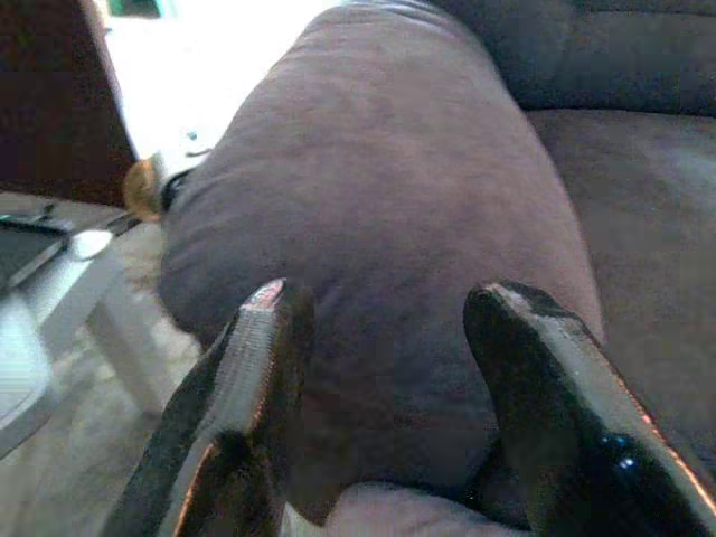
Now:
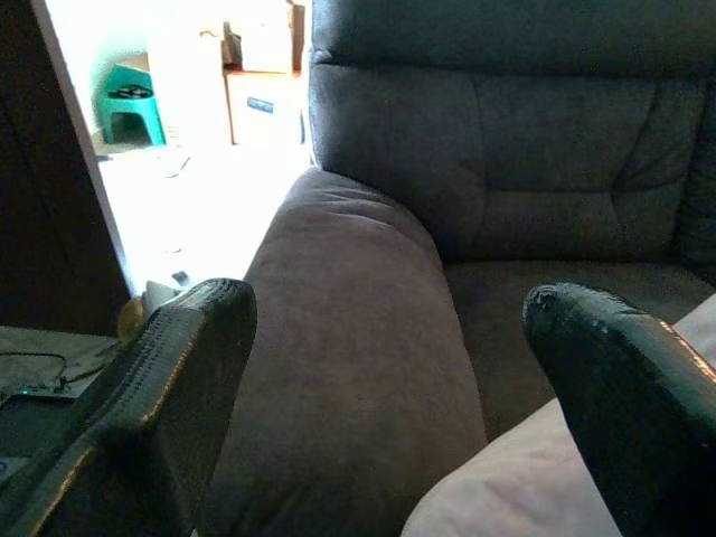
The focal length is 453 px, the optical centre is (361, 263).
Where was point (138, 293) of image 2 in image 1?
[147, 158]
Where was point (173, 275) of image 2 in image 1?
[187, 134]
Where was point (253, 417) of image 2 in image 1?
[282, 186]
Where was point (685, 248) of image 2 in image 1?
out of view
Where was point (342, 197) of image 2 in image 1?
[393, 1]
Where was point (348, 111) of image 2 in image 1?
out of view
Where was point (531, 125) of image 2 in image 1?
out of view
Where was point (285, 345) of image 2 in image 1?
[328, 112]
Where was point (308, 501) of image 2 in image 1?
[364, 303]
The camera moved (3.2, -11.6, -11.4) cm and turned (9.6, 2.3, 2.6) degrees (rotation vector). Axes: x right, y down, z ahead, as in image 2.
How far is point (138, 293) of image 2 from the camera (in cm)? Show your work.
Same point in image 1: (147, 158)
Lens distortion: small
Without the rotation = (147, 158) rotated by (-9.6, -2.3, -2.6) degrees = (127, 244)
Parallax in y = 244 − 293 = -49 px
Pixels from centre = 244 − 263 = -19 px
Depth = (focal length × move down − pixels from centre × move ahead) / parallax = (453 × (-11.6) − (-19) × (-11.4)) / (-49) = (-5254.8 − 216.6) / (-49) = -5471.4 / (-49) = 111.7 cm
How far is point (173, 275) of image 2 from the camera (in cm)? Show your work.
Same point in image 1: (187, 134)
Lens distortion: small
Without the rotation = (187, 134) rotated by (-9.6, -2.3, -2.6) degrees = (168, 220)
Parallax in y = 220 − 275 = -55 px
Pixels from centre = 220 − 263 = -43 px
Depth = (focal length × move down − pixels from centre × move ahead) / parallax = (453 × (-11.6) − (-43) × (-11.4)) / (-55) = (-5254.8 − 490.2) / (-55) = -5745 / (-55) = 104.5 cm
